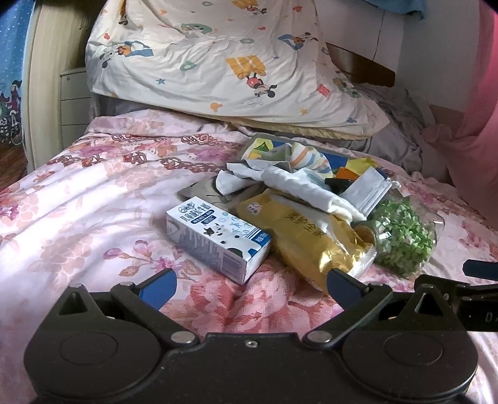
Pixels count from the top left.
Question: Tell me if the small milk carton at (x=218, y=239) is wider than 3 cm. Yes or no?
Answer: yes

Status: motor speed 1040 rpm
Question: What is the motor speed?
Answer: 1040 rpm

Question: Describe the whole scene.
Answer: A bed with a pink floral sheet has a pile of assorted items on it, including a white and blue box, a shiny gold package, white cloth and a clear container with green contents. Behind the pile is bedding with a colourful cartoon print. Black gripper parts with blue pads are in the foreground.

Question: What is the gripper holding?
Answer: Nothing.

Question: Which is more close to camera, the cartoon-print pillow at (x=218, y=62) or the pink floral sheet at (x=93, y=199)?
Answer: the pink floral sheet

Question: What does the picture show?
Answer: A black gripper in front of a small pile of packages and cloth on a bed with floral bedding.

